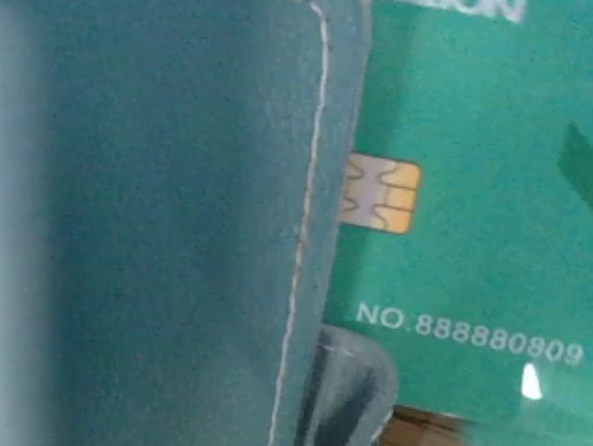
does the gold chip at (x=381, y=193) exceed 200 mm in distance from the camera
nope
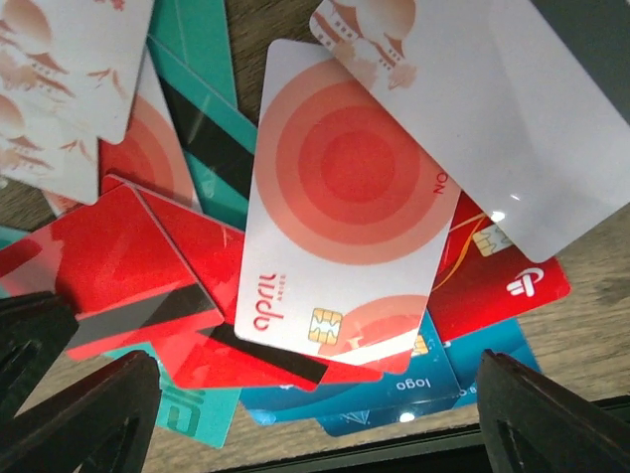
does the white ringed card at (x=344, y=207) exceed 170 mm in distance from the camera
nope
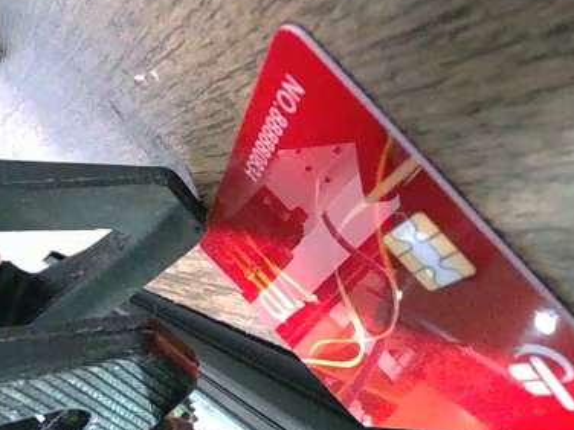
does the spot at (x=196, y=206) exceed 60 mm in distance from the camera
yep
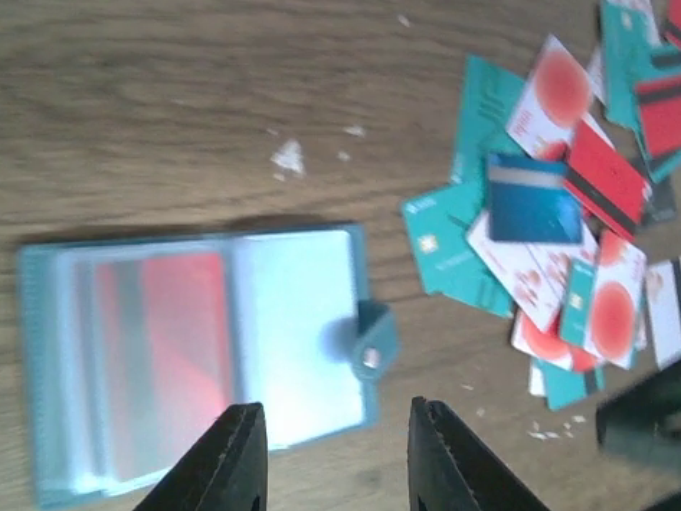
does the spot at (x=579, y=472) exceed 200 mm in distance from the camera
yep
